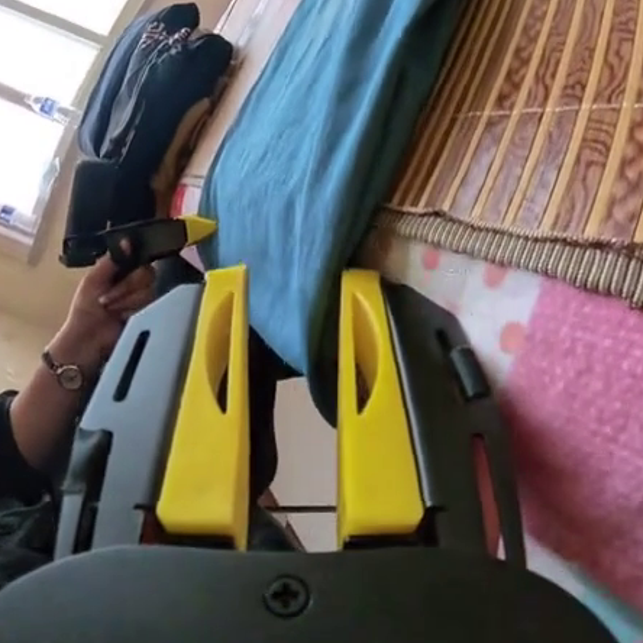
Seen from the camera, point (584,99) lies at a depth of 9.9 centimetres.
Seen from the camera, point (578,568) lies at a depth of 8.6 centimetres.
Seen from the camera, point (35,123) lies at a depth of 135.3 centimetres.
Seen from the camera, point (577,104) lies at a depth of 10.1 centimetres.
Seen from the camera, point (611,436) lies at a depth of 8.2 centimetres.
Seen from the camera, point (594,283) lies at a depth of 8.7 centimetres.
